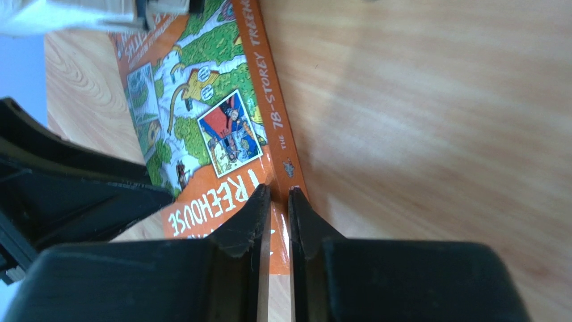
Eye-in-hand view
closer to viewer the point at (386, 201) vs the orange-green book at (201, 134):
the point at (386, 201)
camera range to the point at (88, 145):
0.38 m
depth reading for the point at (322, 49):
0.14 m
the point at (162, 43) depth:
0.19 m
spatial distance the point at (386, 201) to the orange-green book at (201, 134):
0.11 m
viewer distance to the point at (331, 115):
0.15 m
